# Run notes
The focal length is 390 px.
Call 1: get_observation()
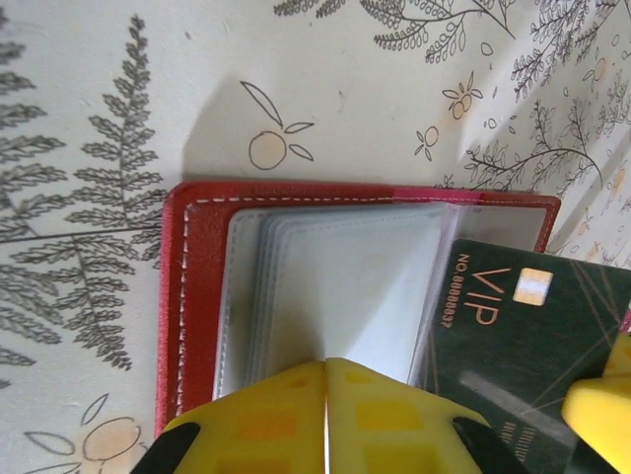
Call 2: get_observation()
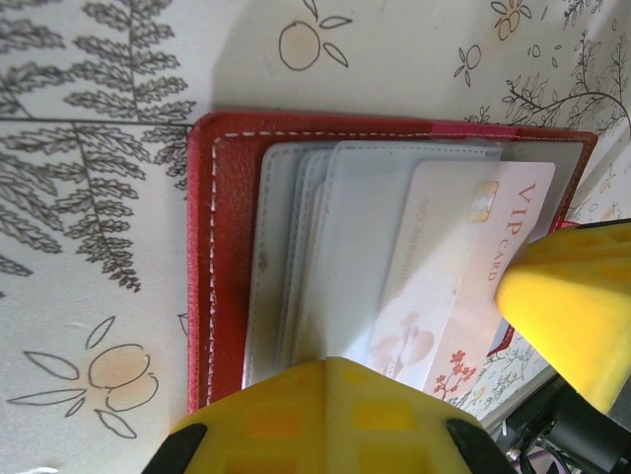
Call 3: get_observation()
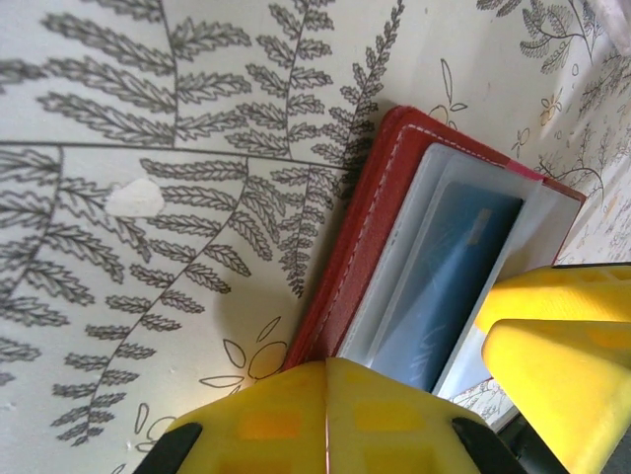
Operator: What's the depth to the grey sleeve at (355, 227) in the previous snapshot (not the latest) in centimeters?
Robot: 8.0 centimetres.
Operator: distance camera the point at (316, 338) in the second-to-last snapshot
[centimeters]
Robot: 8.7 centimetres.
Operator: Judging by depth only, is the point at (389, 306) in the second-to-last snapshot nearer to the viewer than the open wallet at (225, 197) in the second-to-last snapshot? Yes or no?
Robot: No.
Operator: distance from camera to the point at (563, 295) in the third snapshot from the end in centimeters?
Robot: 11.3 centimetres.
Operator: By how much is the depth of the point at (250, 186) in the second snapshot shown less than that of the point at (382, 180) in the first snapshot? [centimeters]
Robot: 3.4 centimetres.
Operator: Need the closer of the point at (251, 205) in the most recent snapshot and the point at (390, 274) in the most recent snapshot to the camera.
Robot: The point at (251, 205) in the most recent snapshot.
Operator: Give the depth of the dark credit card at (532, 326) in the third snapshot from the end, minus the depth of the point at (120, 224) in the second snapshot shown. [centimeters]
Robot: 5.6 centimetres.
